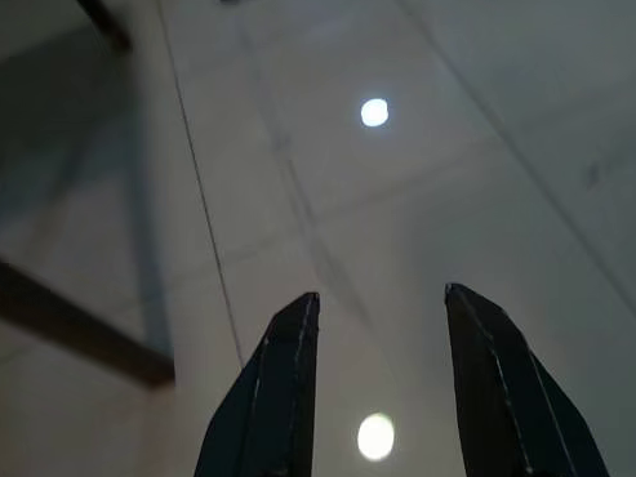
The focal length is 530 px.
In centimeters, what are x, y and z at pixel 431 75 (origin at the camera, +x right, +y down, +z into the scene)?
(21.5, -30.8, 98.4)

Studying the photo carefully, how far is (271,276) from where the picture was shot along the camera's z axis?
0.859m

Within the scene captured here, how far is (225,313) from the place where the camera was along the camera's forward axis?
85.1 cm

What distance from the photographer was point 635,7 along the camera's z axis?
91.1cm

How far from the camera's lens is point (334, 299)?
0.801 metres

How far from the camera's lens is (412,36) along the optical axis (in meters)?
1.062

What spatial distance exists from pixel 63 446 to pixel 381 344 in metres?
0.522

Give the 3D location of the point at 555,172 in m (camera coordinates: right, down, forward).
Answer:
(0.372, -0.104, 0.806)

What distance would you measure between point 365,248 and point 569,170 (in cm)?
34.0

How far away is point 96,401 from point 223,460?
87.9cm

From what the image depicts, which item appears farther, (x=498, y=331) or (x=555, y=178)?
(x=555, y=178)

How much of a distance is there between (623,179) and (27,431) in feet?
3.337

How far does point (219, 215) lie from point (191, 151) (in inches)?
7.90

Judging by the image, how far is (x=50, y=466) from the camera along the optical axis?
32.49 inches

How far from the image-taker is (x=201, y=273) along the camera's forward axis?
90.6cm

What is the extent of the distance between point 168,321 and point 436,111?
587 mm

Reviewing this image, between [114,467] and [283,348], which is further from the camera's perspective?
[114,467]

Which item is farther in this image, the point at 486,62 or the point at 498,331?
the point at 486,62

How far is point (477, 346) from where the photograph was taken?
0.087 meters

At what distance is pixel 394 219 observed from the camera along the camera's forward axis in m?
0.842

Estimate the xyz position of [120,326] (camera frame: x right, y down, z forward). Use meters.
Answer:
(-0.331, 0.149, 0.901)
